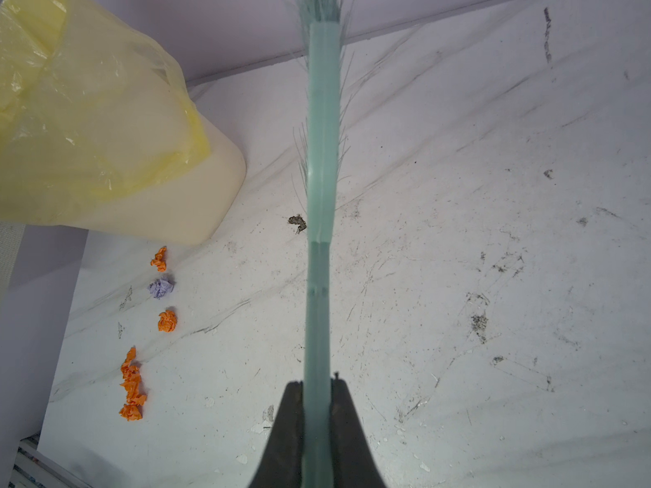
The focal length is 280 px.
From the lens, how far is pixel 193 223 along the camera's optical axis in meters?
0.409

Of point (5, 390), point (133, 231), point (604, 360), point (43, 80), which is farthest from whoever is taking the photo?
point (5, 390)

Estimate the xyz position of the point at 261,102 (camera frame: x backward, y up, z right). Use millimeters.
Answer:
(-478, 233, -113)

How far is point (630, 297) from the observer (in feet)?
0.891

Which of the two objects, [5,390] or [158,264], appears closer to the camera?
[158,264]

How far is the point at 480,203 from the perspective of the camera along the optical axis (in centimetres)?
32.9

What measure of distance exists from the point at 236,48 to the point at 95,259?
494 millimetres

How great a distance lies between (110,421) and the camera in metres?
0.471

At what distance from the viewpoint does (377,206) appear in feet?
1.218

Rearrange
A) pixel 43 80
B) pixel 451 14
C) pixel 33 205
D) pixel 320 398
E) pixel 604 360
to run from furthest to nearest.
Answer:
pixel 451 14 → pixel 604 360 → pixel 33 205 → pixel 43 80 → pixel 320 398

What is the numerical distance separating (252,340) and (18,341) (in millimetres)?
535

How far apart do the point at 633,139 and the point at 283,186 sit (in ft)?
1.319

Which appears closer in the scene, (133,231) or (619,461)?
(619,461)

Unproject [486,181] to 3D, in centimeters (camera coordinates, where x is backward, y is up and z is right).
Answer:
(-33.1, 6.8, 18.7)

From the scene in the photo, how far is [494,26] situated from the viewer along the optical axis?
35.9 cm

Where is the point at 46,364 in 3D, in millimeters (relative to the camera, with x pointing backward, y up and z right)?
(-579, -245, -603)

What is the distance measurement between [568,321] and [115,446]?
66.2 centimetres

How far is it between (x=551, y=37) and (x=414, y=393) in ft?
1.373

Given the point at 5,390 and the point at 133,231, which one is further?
the point at 5,390

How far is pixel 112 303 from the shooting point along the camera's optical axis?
52.4 cm

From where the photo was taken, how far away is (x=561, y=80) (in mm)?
322

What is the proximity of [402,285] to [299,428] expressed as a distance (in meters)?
0.288

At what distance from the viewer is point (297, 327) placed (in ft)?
1.249
